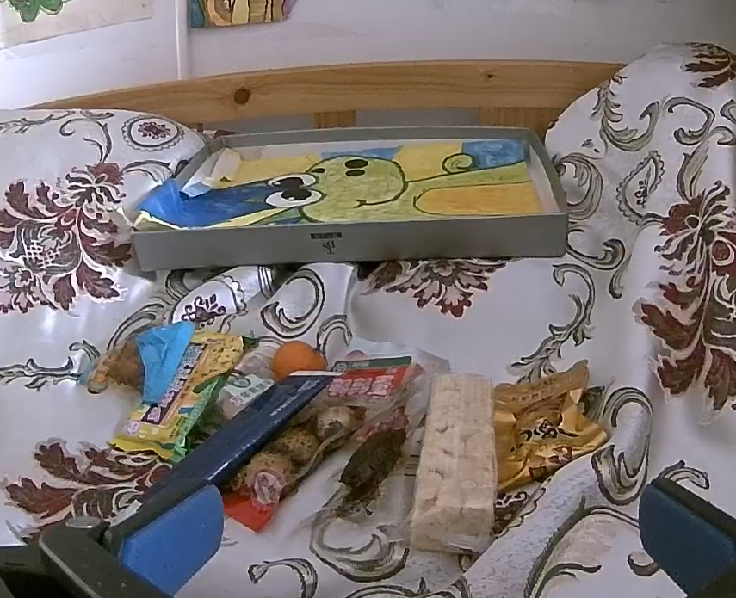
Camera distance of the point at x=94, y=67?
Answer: 31 in
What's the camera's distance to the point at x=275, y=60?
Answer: 31 in
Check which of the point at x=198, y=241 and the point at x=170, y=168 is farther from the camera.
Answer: the point at x=170, y=168
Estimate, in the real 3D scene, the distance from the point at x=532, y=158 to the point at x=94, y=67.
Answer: 23 in
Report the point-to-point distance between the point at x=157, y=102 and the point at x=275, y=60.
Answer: 6 in
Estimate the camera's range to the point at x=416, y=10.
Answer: 29 in
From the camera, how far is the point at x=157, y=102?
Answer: 29 in
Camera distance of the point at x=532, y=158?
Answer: 26 in
